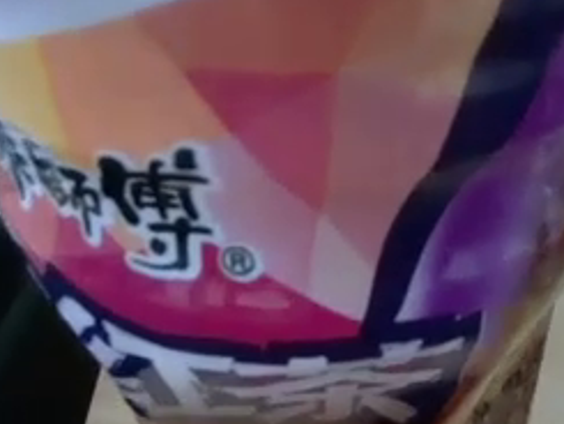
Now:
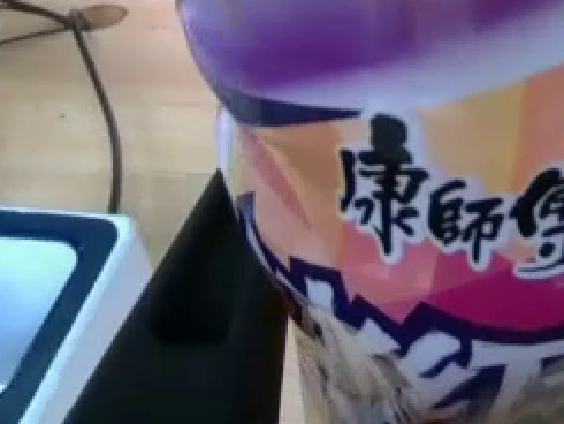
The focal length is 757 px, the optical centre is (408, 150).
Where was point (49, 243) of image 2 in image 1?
out of view
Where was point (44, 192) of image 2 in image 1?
out of view
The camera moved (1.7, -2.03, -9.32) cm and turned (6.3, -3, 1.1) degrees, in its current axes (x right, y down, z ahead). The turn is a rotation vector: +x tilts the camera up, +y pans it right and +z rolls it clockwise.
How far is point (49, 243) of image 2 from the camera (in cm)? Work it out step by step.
Match in image 1: out of view, so can't triangulate
Depth: about 26.1 cm
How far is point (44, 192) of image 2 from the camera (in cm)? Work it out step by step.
Match in image 1: out of view, so can't triangulate
Depth: about 40.1 cm
